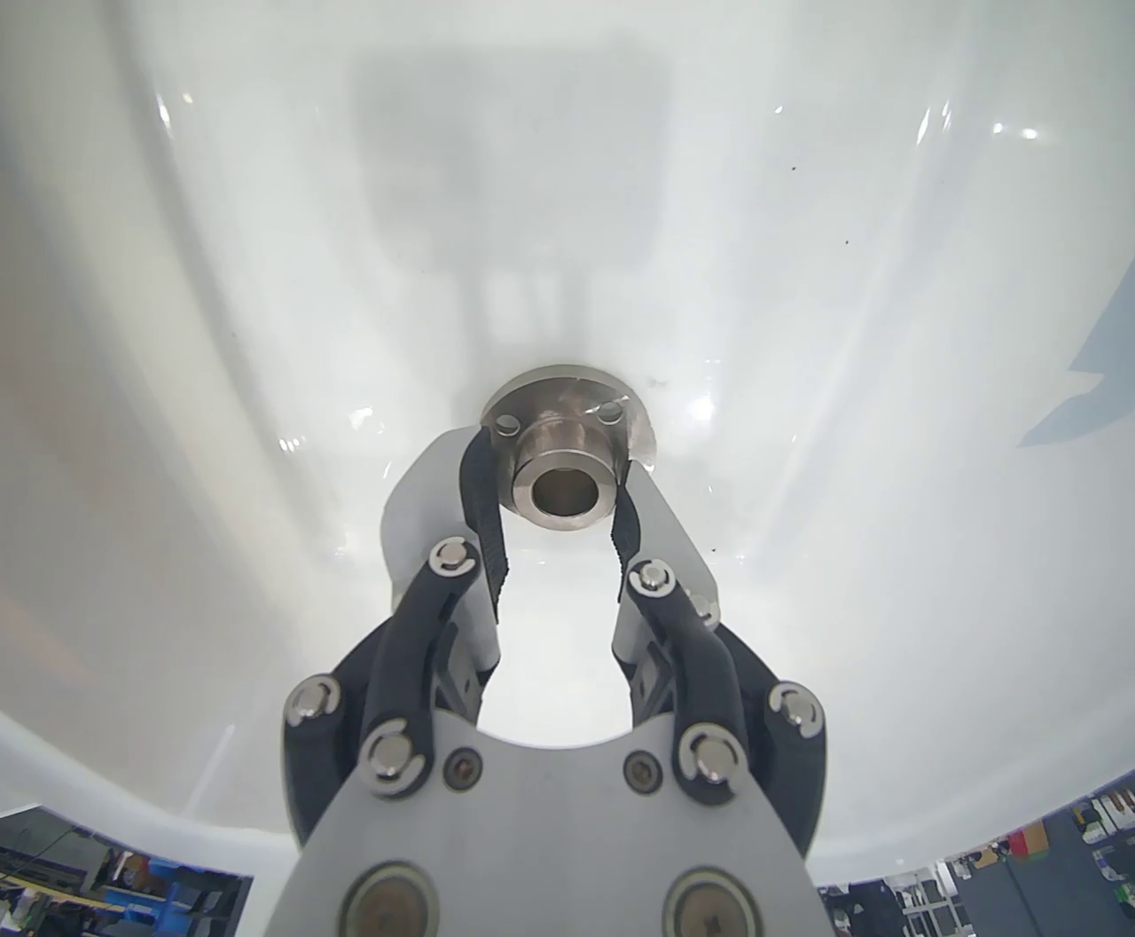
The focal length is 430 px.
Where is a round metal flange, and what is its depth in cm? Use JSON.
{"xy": [565, 428], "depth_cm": 12.1}
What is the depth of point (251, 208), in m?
0.10
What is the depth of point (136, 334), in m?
0.11
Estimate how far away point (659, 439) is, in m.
0.14
